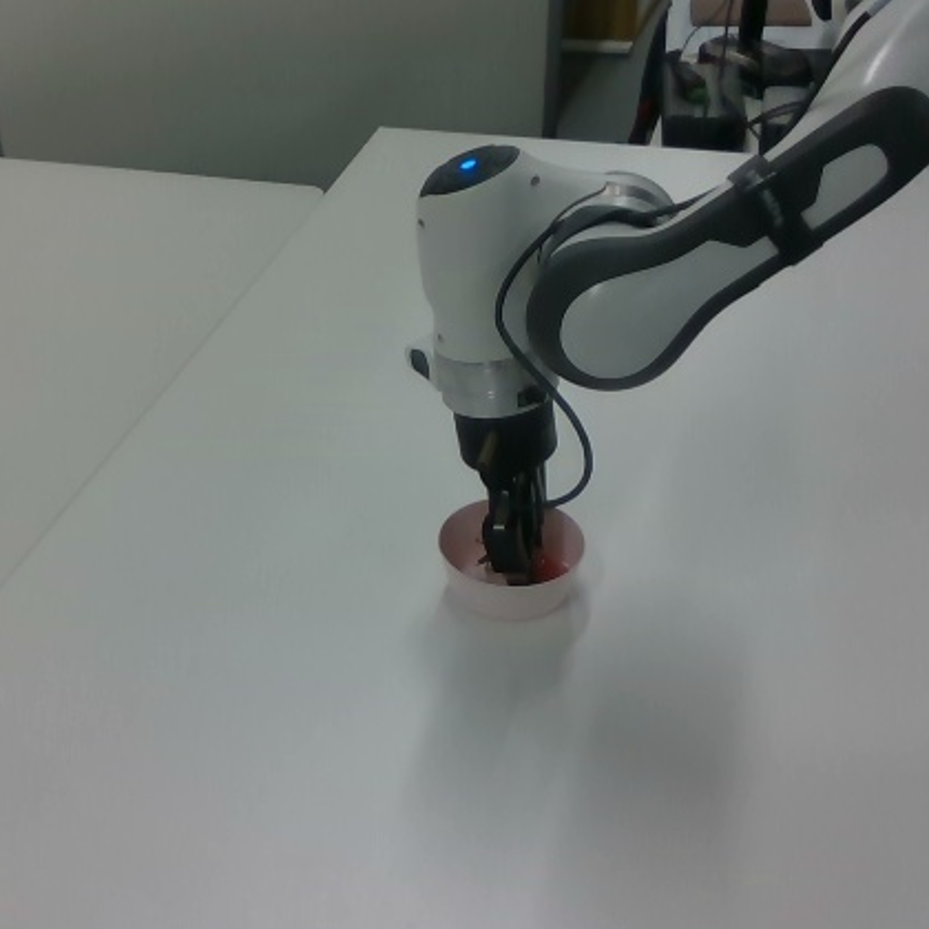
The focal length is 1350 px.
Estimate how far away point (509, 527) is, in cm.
99.5
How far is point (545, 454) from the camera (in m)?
1.000
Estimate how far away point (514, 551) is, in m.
1.009
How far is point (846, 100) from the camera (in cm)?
77.0
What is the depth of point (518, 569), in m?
1.028
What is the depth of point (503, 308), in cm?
92.1
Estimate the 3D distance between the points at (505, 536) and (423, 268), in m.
0.208
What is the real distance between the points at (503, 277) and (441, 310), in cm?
5.4
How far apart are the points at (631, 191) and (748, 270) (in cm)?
12.2
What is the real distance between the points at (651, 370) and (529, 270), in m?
0.123
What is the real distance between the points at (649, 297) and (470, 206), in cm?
14.2
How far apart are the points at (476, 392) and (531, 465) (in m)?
0.079
